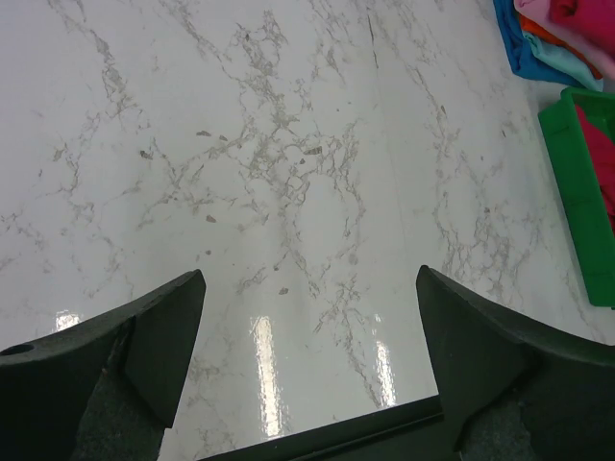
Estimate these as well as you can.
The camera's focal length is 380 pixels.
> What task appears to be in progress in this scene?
The task appears to involve handling or sorting pieces of cloth.
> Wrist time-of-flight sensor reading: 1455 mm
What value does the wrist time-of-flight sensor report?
1455 mm
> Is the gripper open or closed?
The gripper is open.
> I'd like the distance from the camera to point (276, 65). Answer in cm.
44.7
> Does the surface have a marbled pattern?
Yes, the surface has a marbled pattern.
> Need depth of the table at (309, 271) from the camera. Answer in cm.
41.0
